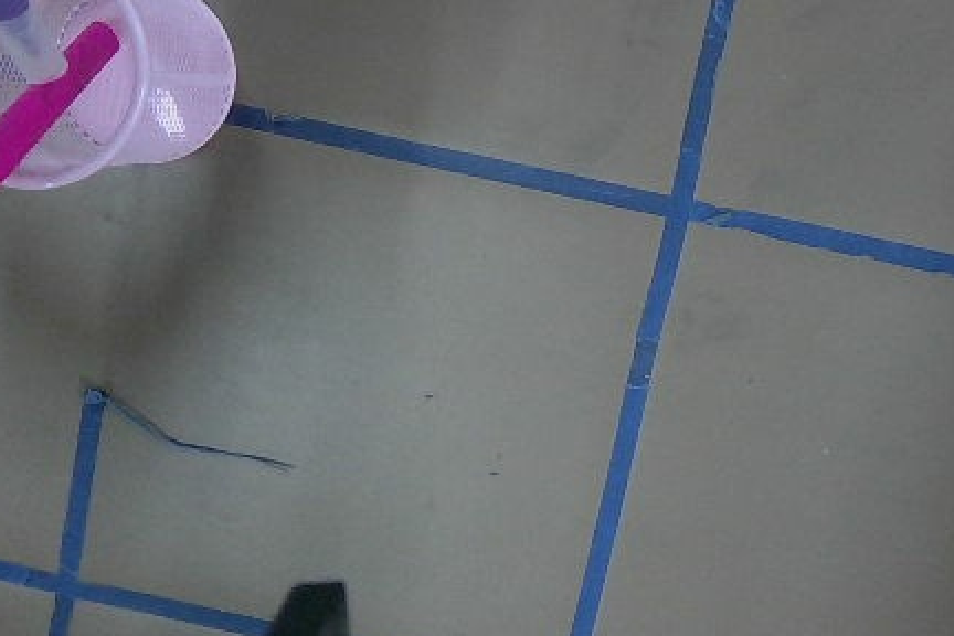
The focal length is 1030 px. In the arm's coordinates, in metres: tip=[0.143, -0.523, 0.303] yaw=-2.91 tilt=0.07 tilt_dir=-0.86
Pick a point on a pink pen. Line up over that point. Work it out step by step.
Pink pen: pixel (36, 109)
Going straight down, the gripper lands at: (628, 321)
Error right in the picture ≈ -0.210 m
Error up in the picture ≈ 0.094 m
Picture right, in the arm's axes = (cos(yaw), sin(yaw)) = (cos(-2.91), sin(-2.91)) = (-0.973, -0.230)
Picture up, in the arm's axes = (-sin(yaw), cos(yaw)) = (0.230, -0.973)
Move = error right · picture right + error up · picture up = -0.210 · (-0.973, -0.230) + 0.094 · (0.230, -0.973) = (0.226, -0.043) m
New position = tip + move = (0.143, -0.523) + (0.226, -0.043) = (0.369, -0.566) m
Length of the move = √(0.226² + (-0.043)²) = 0.230 m
Lined up before the move (within 0.02 m)? 0.230 ≥ 0.02, so no
